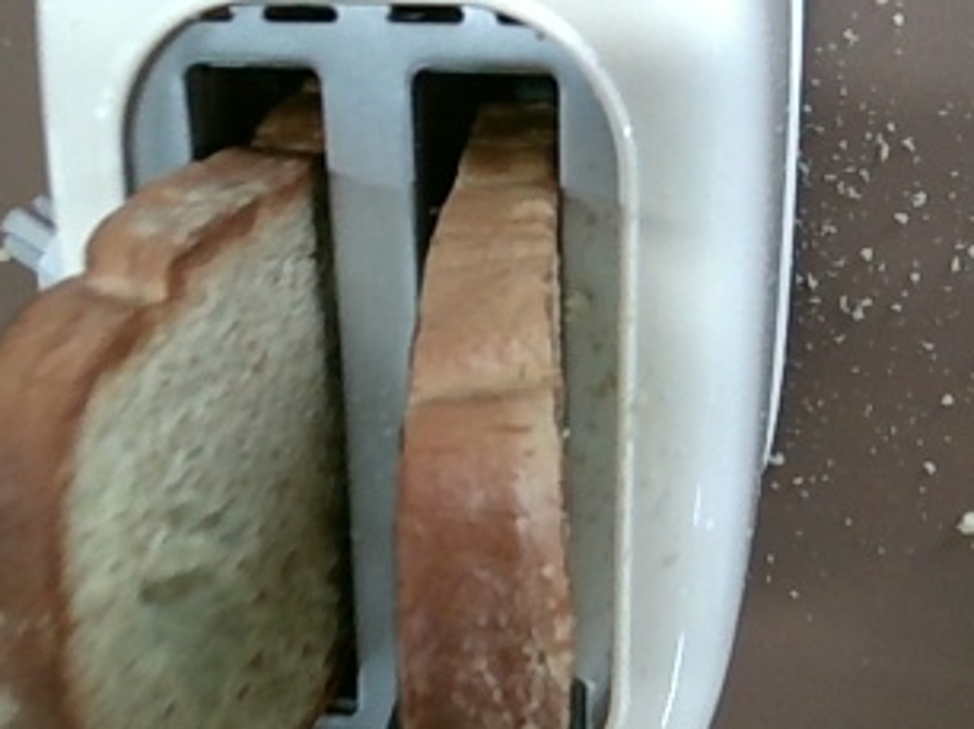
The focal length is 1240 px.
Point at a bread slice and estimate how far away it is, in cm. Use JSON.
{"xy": [491, 466], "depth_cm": 13.1}
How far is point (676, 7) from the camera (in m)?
0.19
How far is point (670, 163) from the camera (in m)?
0.20
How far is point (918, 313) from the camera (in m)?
0.36
